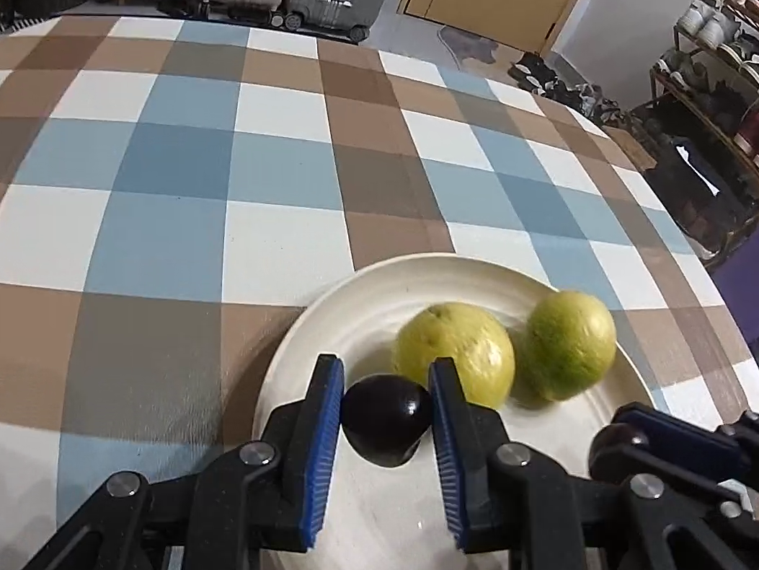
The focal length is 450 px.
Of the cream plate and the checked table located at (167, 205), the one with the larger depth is the checked table.
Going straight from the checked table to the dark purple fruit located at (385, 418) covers sixteen centimetres.
